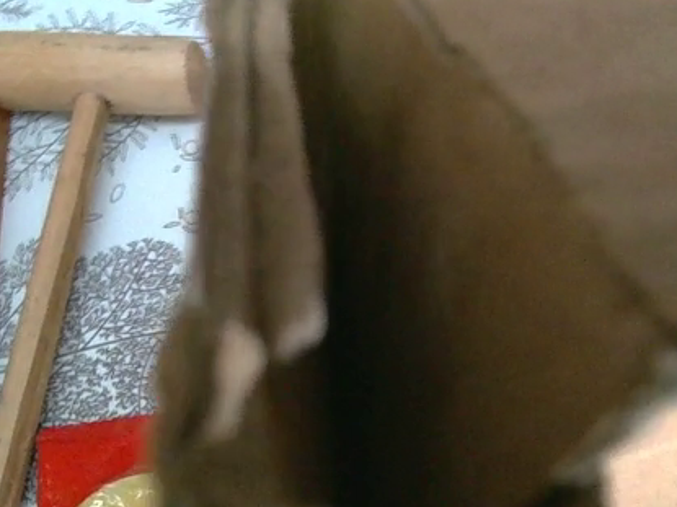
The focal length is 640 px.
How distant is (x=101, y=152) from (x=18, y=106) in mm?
33

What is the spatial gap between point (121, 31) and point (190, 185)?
8.0 centimetres

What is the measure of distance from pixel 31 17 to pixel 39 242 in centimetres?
11.5

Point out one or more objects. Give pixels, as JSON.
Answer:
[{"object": "box", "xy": [480, 282]}]

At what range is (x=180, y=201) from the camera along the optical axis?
0.221 m

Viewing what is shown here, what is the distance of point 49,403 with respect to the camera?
193 mm

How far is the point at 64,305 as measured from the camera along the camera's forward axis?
0.199 meters

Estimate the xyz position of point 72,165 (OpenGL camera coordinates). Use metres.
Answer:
(-0.087, 0.029, -0.210)

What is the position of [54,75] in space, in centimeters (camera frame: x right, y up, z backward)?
(-9.6, 6.0, -21.7)

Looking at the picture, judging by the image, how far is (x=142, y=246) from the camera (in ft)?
0.705

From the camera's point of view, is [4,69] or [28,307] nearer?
[28,307]

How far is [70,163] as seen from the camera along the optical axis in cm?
21.0

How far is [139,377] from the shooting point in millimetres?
196

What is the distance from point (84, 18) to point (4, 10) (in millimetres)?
35

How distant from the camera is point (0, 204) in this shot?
0.729 ft

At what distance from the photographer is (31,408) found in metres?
0.185
